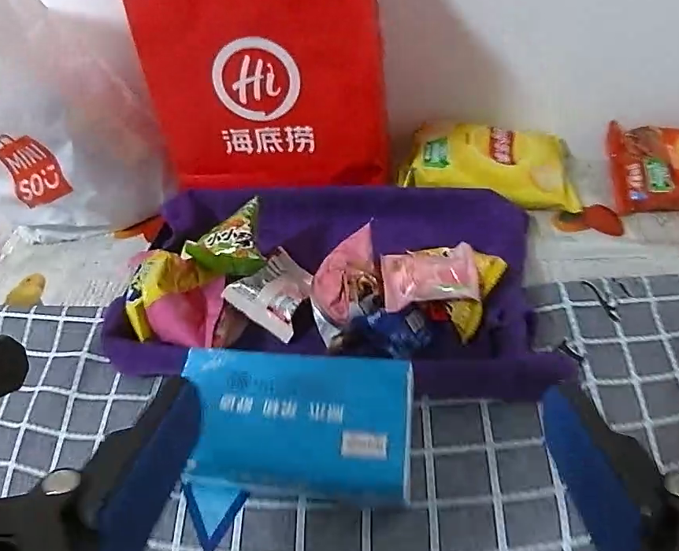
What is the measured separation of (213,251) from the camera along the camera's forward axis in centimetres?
38.7

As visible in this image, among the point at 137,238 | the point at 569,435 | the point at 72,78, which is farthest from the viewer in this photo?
the point at 137,238

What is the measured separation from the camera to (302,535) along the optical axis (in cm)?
28.0

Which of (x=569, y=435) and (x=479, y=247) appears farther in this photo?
(x=479, y=247)

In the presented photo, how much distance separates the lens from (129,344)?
1.174 feet

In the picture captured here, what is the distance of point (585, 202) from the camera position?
1.583 ft

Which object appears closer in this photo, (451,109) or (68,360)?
(68,360)

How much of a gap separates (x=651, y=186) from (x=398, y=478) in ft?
1.366

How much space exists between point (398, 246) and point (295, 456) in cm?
24.2

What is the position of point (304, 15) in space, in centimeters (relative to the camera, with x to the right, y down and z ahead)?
(-3.2, -21.3, 35.9)

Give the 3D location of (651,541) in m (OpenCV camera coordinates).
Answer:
(0.052, 0.046, 0.061)

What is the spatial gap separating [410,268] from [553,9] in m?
0.329

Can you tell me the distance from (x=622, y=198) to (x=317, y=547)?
0.451 metres

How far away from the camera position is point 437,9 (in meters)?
0.442

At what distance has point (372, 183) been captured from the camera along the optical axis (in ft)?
1.564

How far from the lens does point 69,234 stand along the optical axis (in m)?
0.528

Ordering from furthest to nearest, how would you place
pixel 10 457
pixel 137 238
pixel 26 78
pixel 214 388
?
pixel 137 238, pixel 26 78, pixel 10 457, pixel 214 388

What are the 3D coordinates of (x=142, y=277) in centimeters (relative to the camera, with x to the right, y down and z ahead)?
(-15.4, 0.3, 35.9)

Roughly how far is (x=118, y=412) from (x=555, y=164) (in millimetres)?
487

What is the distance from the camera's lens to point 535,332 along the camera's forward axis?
1.151 ft

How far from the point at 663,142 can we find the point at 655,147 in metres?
0.019

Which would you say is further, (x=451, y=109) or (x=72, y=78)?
(x=451, y=109)

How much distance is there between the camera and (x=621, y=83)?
18.31 inches
